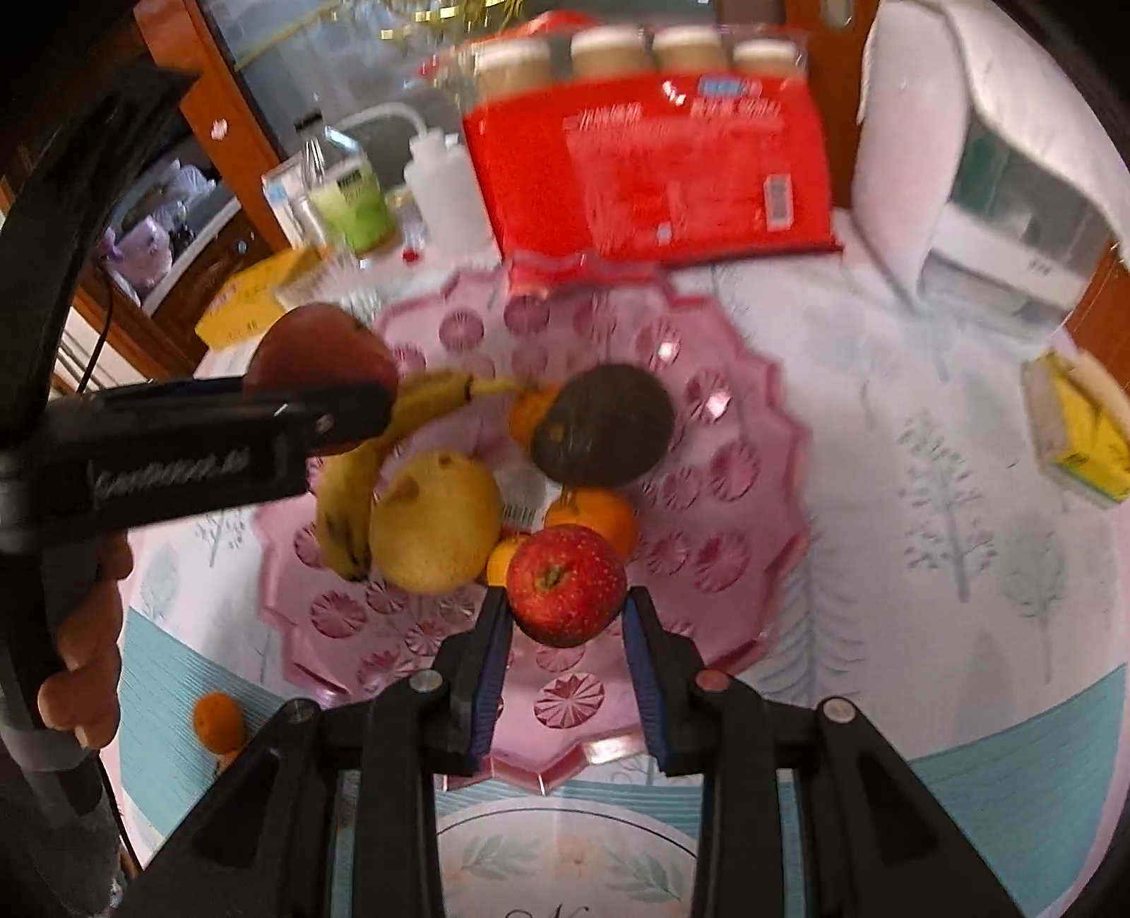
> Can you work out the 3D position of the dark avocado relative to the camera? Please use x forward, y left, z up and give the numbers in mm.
[172, -16, 22]
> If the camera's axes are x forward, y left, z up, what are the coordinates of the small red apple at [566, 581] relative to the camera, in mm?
[105, 0, -24]
